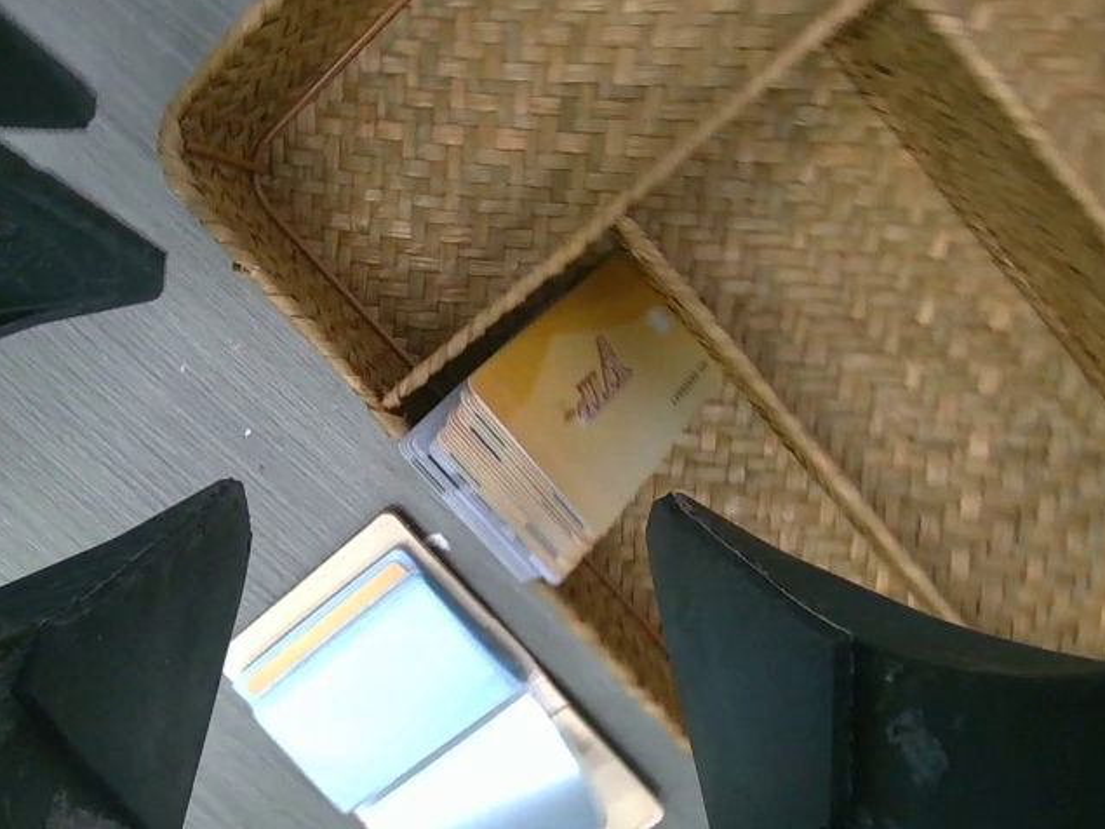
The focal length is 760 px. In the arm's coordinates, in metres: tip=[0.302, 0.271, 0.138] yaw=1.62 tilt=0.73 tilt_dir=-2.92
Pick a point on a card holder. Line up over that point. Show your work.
Card holder: at (418, 690)
Where the gripper would land: (483, 441)
Gap right in the image ≈ -0.030 m
Gap up in the image ≈ -0.110 m
Image right, in the arm's axes = (cos(yaw), sin(yaw)) = (cos(1.62), sin(1.62)) = (-0.049, 0.999)
Image up, in the arm's axes = (-sin(yaw), cos(yaw)) = (-0.999, -0.049)
Move = gap right × image right + gap up × image up = -0.030 × (-0.049, 0.999) + (-0.110) × (-0.999, -0.049) = (0.111, -0.025) m
Goal = tip + move = (0.302, 0.271) + (0.111, -0.025) = (0.413, 0.246) m
Length of the move = √(0.111² + (-0.025)²) = 0.114 m
Lined up to begin with (within 0.02 m)? 0.114 ≥ 0.02, so no
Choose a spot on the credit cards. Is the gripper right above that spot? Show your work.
Credit cards: at (573, 420)
Where the gripper would land: (483, 441)
Gap right in the image ≈ 0.024 m
Gap up in the image ≈ 0.004 m
Image right, in the arm's axes = (cos(yaw), sin(yaw)) = (cos(1.62), sin(1.62)) = (-0.049, 0.999)
Image up, in the arm's axes = (-sin(yaw), cos(yaw)) = (-0.999, -0.049)
Move = gap right × image right + gap up × image up = 0.024 × (-0.049, 0.999) + 0.004 × (-0.999, -0.049) = (-0.005, 0.024) m
Goal = tip + move = (0.302, 0.271) + (-0.005, 0.024) = (0.297, 0.295) m
Length of the move = √((-0.005)² + 0.024²) = 0.025 m
Lined up (within 0.02 m)? 0.025 ≥ 0.02, so no
